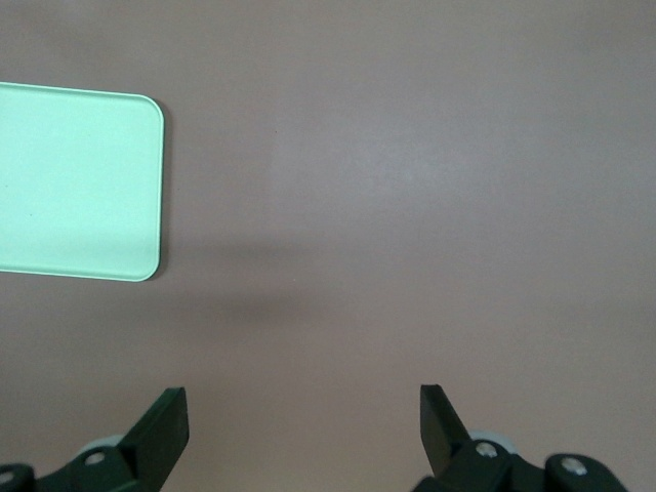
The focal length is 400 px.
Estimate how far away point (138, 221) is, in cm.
57.5
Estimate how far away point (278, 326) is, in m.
0.602
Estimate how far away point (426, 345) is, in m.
0.607
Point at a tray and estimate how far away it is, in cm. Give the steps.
Location: (80, 151)
Opposite edges: (76, 276), (82, 90)
Apparent size = √((82 - 76)² + (276 - 90)²) = 186 px
True size ≈ 26.8 cm
Depth = focal length × true size / apparent size = 400 × 26.8 / 186 = 57.6 cm
